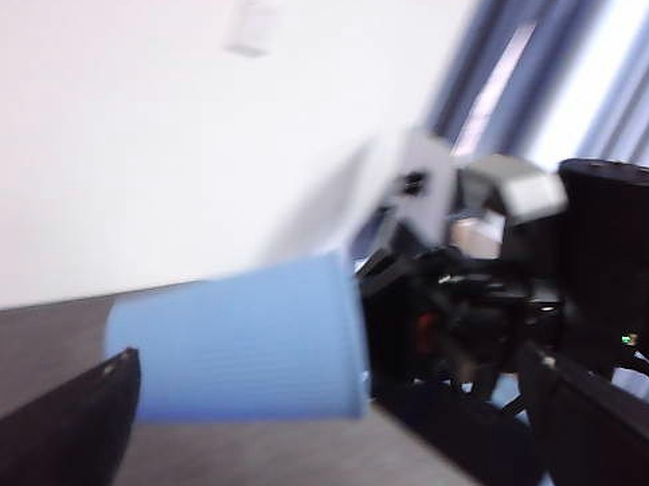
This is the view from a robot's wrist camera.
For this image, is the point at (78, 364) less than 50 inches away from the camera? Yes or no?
Yes
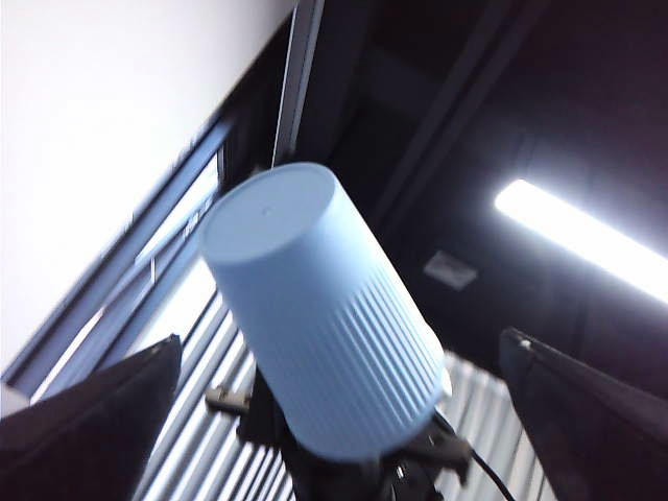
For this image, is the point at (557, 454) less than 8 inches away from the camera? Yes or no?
Yes
